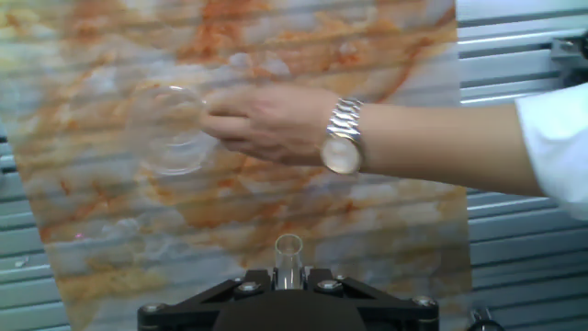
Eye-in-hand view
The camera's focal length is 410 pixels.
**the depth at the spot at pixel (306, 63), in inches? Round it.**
21

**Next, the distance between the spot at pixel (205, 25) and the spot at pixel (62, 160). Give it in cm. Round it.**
26

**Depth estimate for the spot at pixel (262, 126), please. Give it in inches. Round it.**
15

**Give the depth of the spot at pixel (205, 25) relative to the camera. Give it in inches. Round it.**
21

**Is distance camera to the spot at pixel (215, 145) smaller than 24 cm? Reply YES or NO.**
NO.

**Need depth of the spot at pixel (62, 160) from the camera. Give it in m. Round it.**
0.55

